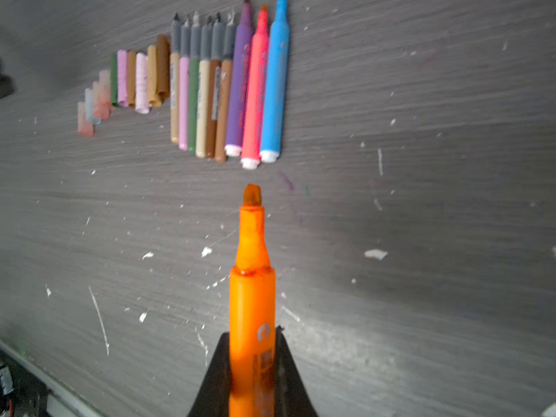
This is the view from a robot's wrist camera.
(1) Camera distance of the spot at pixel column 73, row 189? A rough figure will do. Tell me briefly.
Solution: 11 inches, roughly.
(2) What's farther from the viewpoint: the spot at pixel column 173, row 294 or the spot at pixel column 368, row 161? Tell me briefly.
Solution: the spot at pixel column 173, row 294
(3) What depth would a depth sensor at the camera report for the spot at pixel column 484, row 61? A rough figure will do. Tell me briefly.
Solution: About 6 inches.
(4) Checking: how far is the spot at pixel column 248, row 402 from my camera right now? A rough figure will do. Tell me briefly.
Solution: It's roughly 2 inches from the lens.
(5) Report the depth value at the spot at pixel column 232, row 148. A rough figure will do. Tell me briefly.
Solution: About 7 inches.
